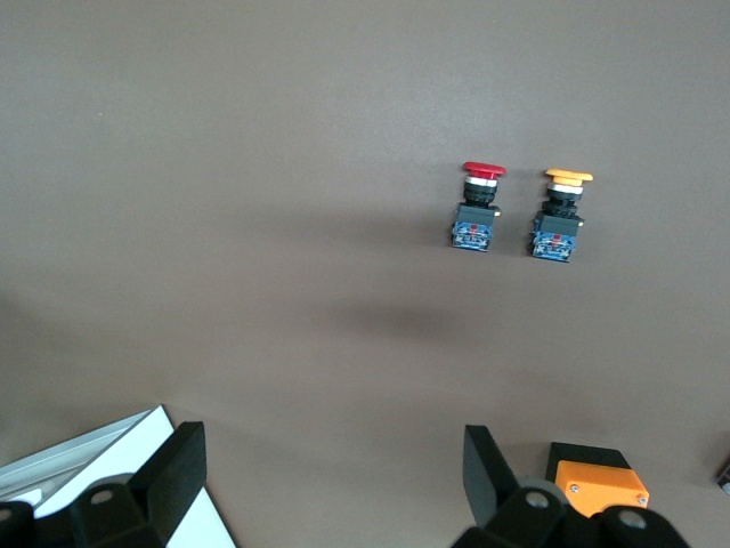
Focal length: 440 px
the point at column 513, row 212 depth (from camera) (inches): 16.5
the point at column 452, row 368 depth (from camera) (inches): 18.3
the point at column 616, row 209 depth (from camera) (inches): 15.9
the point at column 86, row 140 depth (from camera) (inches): 18.4
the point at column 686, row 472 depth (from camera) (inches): 17.9
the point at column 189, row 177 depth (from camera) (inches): 18.1
